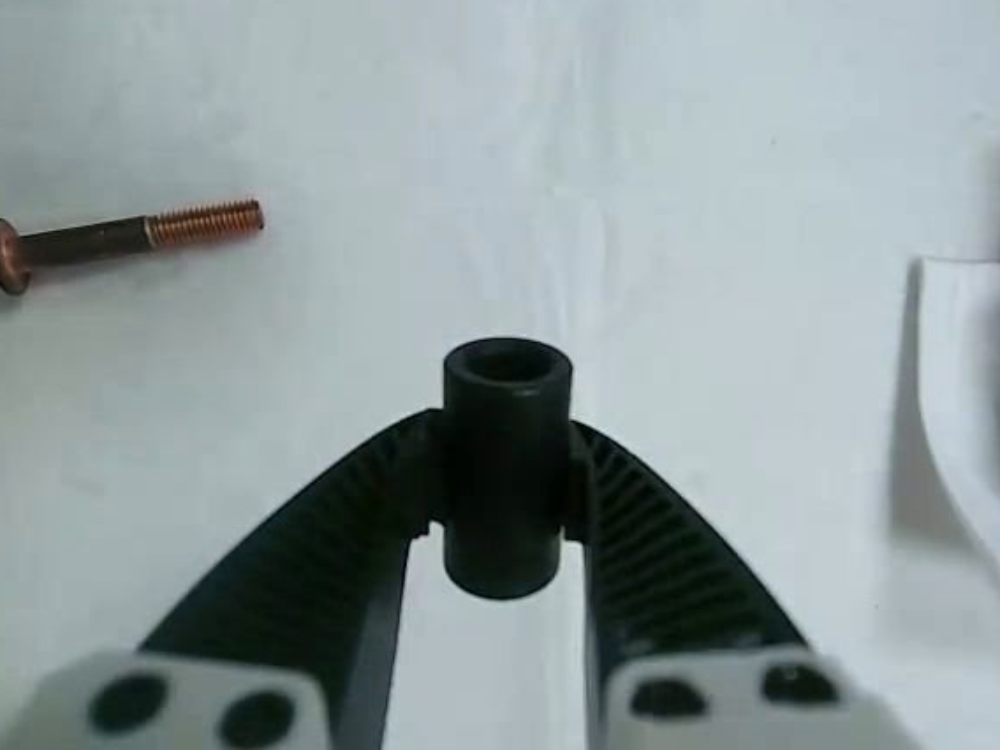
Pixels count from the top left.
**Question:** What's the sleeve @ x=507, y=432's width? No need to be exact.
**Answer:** I'd put it at 2 centimeters.

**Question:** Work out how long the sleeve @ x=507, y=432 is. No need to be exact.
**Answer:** Around 4 centimeters, longest side.

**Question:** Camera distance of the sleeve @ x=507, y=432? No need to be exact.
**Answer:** Approximately 12 centimeters.

